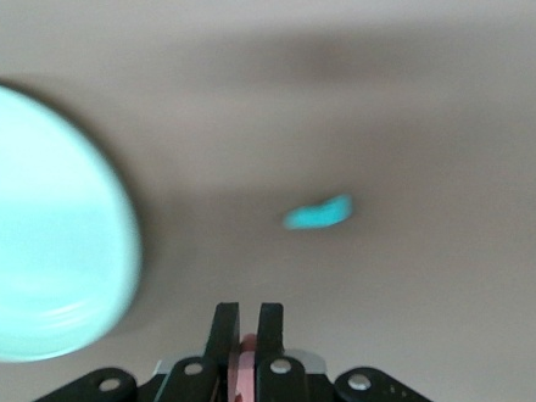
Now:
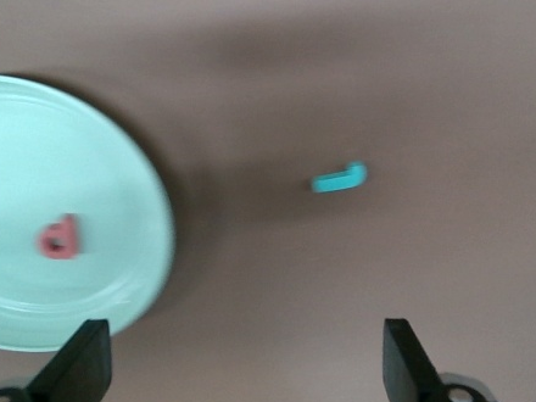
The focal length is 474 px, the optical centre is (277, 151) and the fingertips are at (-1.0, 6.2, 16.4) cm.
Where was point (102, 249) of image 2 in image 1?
[66, 266]
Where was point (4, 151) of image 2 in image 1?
out of view
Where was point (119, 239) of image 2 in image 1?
[82, 259]
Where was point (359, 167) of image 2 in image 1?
[344, 203]
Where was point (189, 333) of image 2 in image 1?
[153, 359]
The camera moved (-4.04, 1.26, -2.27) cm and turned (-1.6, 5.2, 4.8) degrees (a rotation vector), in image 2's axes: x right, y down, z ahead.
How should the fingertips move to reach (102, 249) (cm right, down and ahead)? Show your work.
In image 1: (66, 266)
Lens distortion: small
Without the rotation = (66, 266) rotated by (1.6, -5.2, -4.8) degrees = (24, 277)
Disparity in x = 24 − 102 = -78 px
Pixels from centre = 24 − 277 = -253 px
Depth = (focal length × move right − pixels from centre × move ahead) ÷ disparity = (474 × (-4.04) − (-253) × (-2.27)) ÷ (-78) = (-1914.96 − 574.31) ÷ (-78) = -2489.27 ÷ (-78) = 31.9 cm
Right of the camera = (x − centre x) × depth ÷ focal length = (102 − 277) × 31.9 ÷ 474 = -11.8 cm
Down from the camera = (y − centre y) × depth ÷ focal length = (249 − 151) × 31.9 ÷ 474 = 6.6 cm
From the fingertips = (right, down, depth) − fingertips = (-11.8, 6.6, 31.9) − (-1.0, 6.2, 16.4) = (-10.8, 0.4, 15.5) cm
Between the fingers? no
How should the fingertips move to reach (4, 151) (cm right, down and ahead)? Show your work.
In image 1: out of view, so can't triangulate
Estimated depth ≈ 29.8 cm
Right of the camera ≈ -17.4 cm
Down from the camera ≈ 0.0 cm
From the fingertips = (right, down, depth) − fingertips = (-17.4, 0.0, 29.8) − (-1.0, 6.2, 16.4) = (-16.4, -6.2, 13.4) cm
Between the fingers? no
